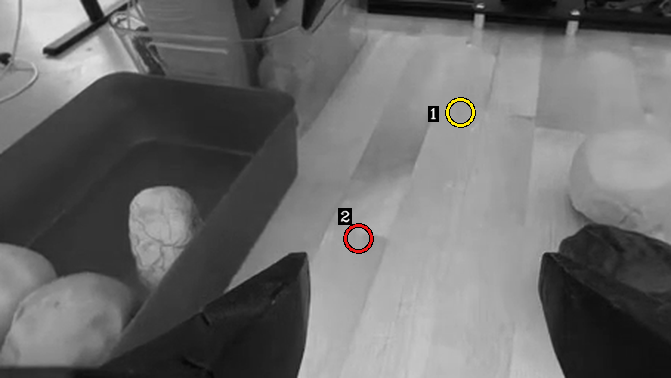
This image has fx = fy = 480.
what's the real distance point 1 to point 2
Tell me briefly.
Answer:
About 7.0 in.
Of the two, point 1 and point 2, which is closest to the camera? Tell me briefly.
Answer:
Point 2, by the look of it.
